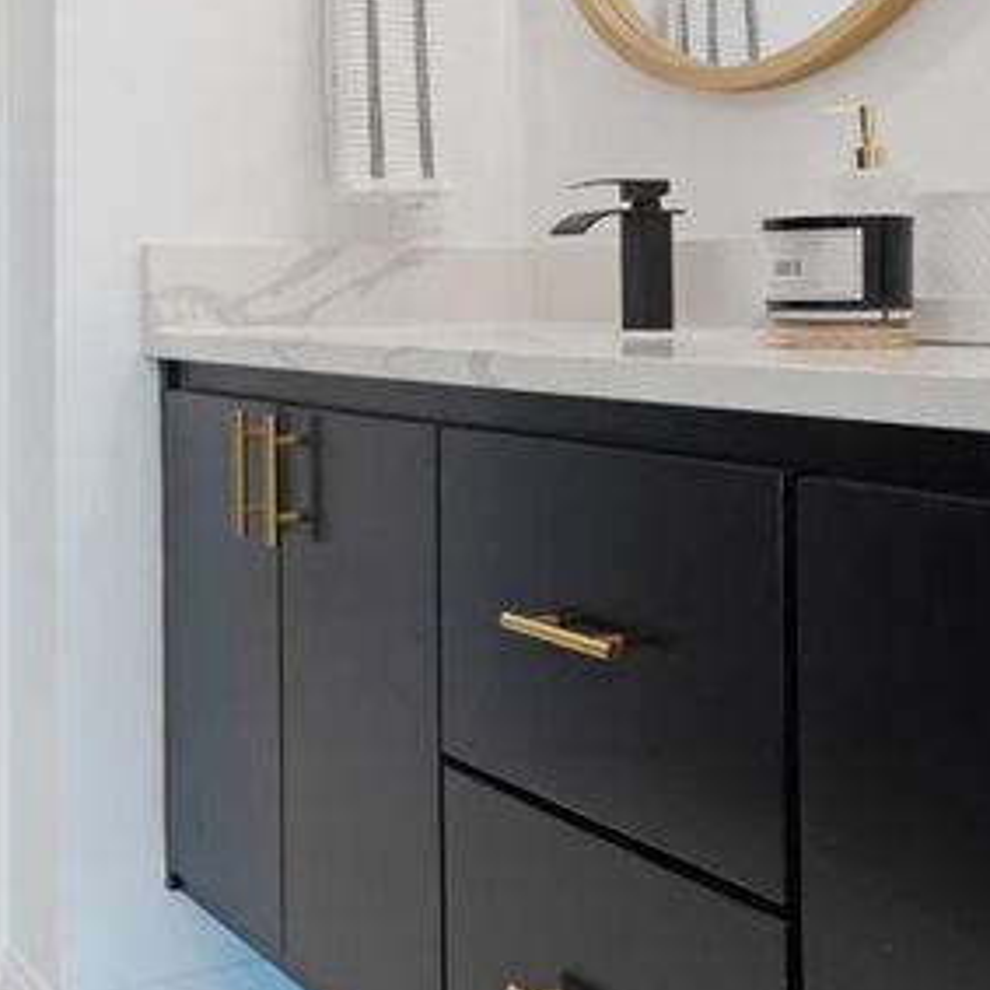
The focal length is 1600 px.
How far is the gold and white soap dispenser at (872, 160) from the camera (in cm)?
147.6
